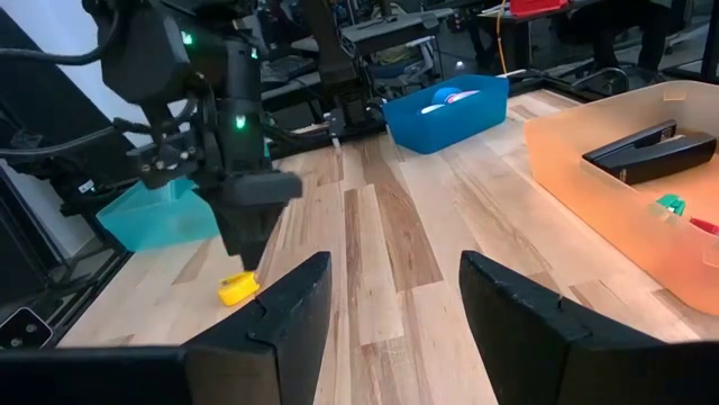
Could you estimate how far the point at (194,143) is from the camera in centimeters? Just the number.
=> 28.9
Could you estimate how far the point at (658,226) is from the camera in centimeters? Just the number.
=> 24.1
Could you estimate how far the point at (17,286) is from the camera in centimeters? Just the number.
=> 226.8
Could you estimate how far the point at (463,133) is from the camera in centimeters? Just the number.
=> 58.0
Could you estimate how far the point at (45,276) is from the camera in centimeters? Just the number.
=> 232.5
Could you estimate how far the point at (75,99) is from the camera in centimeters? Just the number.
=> 279.3
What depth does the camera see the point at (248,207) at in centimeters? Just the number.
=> 28.4
